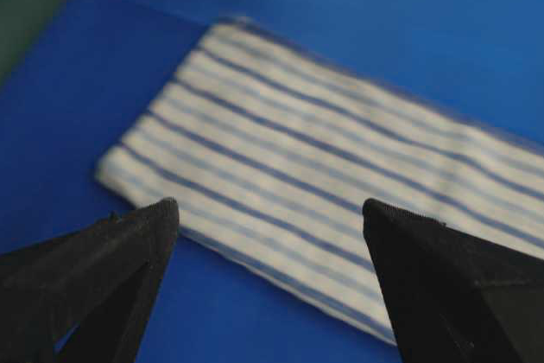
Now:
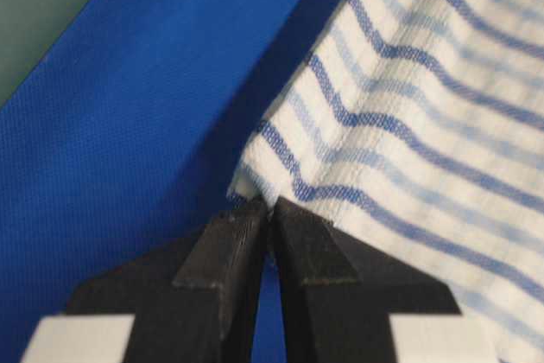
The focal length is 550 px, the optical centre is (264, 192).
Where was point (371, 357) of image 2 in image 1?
on the gripper
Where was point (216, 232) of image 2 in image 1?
on the gripper
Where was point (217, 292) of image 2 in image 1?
on the gripper
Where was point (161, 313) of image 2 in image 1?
on the gripper
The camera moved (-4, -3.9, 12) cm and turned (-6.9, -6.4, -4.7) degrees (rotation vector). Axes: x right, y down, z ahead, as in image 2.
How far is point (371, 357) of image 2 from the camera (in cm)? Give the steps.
Match in image 1: it moves with the camera, so can't triangulate
Estimated depth ~ 7.4 cm
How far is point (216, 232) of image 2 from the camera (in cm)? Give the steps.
Match in image 1: it moves with the camera, so can't triangulate
Estimated depth ~ 12.4 cm
